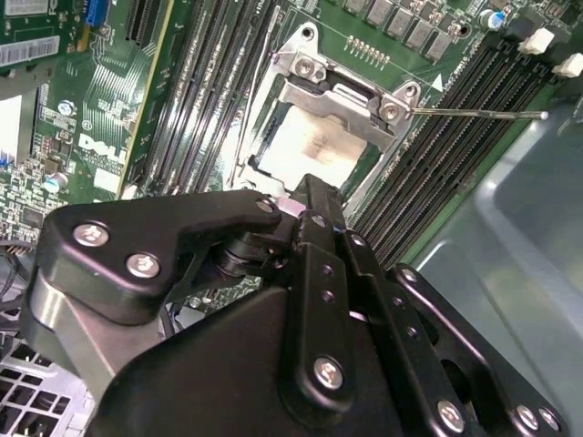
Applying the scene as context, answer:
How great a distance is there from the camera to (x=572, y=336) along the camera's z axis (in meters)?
0.128

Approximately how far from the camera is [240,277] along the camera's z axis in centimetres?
11.0

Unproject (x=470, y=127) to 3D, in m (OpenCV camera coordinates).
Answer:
(0.092, -0.045, 0.183)

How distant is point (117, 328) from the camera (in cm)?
6.8

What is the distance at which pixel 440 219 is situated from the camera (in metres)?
0.213

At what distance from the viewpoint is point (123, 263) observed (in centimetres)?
6.8

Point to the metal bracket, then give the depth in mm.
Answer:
(351, 86), 173 mm

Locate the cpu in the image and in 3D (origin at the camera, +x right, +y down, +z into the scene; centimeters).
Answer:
[310,147], at (1.0, -3.5, 18.4)

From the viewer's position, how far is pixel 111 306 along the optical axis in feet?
0.217

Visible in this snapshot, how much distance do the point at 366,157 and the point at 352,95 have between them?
3.9cm

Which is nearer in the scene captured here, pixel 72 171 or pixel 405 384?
pixel 405 384

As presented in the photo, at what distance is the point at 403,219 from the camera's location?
212 mm

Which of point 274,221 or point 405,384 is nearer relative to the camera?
point 405,384

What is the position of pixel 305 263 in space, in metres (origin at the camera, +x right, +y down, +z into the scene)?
(0.004, 0.012, 0.091)

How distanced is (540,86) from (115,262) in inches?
7.80

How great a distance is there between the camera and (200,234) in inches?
3.53

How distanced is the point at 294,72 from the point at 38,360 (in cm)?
25.2

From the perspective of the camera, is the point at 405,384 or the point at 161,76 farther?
the point at 161,76

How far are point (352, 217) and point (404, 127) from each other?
2.31 inches
